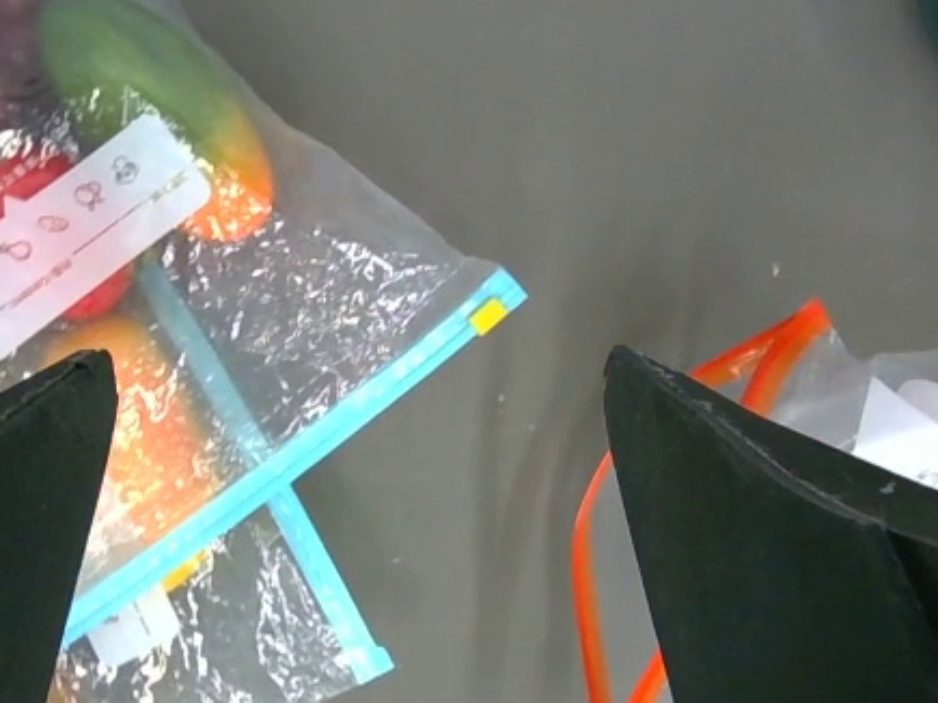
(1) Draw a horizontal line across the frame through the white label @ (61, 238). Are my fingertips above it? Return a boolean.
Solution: False
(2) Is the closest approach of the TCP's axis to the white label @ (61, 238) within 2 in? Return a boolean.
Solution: False
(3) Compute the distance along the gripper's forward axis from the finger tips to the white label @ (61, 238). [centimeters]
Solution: 11.9
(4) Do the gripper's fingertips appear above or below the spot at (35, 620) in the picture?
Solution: Above
